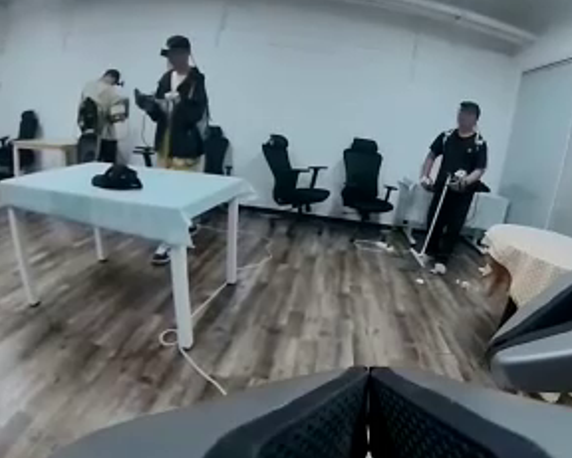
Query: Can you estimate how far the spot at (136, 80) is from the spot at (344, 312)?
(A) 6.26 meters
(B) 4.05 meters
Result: B
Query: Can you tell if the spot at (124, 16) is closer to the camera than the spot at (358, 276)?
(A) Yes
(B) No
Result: B
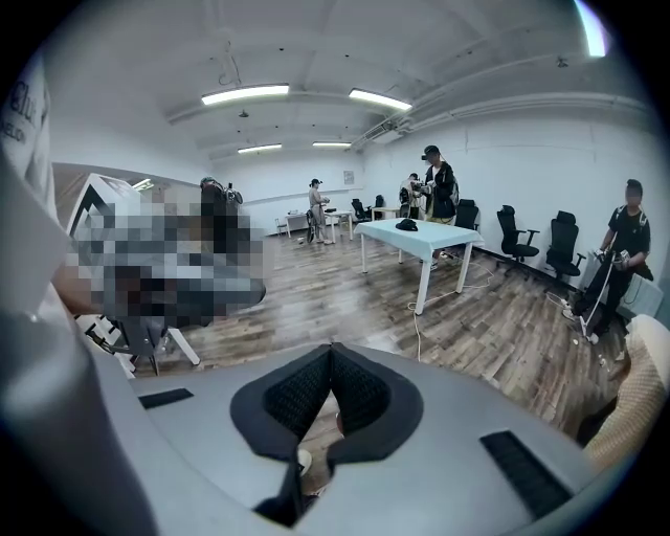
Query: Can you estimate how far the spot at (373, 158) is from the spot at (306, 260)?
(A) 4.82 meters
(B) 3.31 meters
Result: A
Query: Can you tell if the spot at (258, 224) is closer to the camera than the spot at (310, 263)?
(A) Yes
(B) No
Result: B
